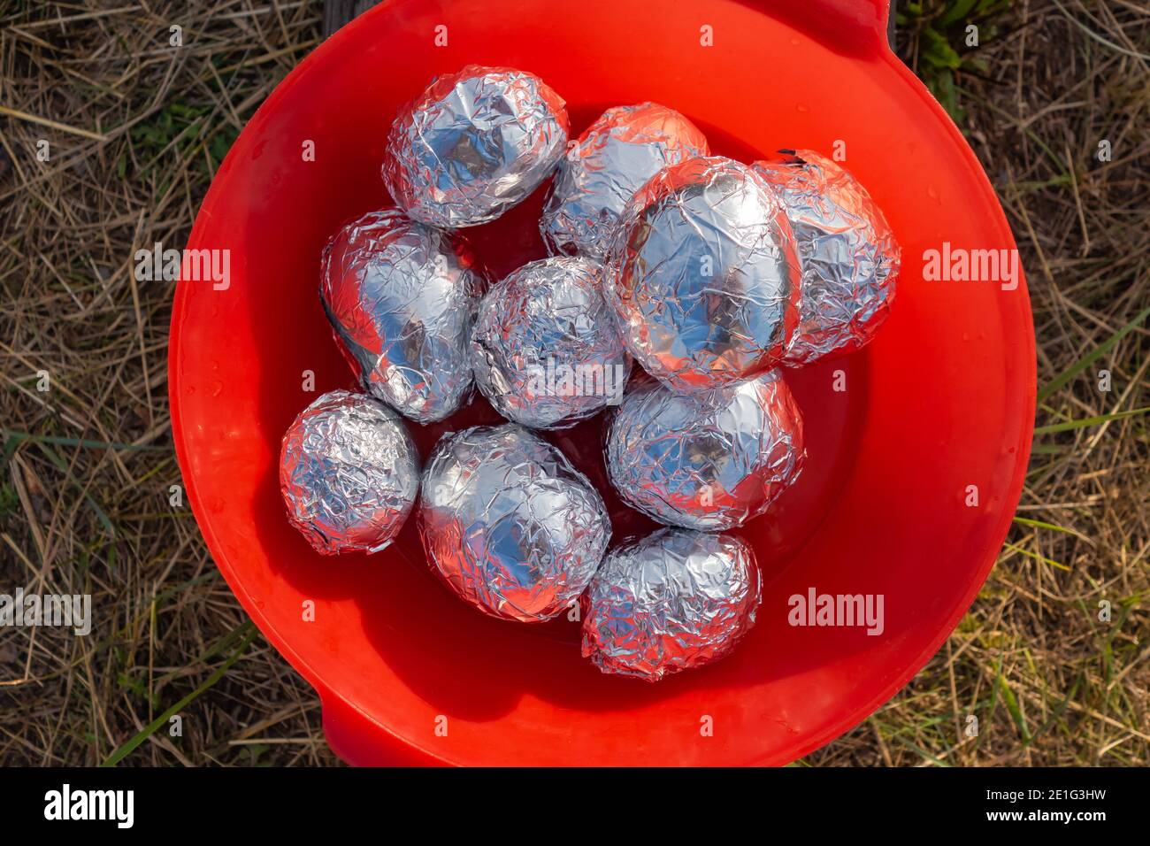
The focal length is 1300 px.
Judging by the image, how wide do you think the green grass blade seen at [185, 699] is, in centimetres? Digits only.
0.4
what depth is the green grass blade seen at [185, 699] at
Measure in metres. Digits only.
0.666
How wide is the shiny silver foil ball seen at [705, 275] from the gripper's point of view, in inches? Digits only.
2.9
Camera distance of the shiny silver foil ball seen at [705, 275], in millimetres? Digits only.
502
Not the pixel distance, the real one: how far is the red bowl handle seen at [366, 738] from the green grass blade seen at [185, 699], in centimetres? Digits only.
16.2
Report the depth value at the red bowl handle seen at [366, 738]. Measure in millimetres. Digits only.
548
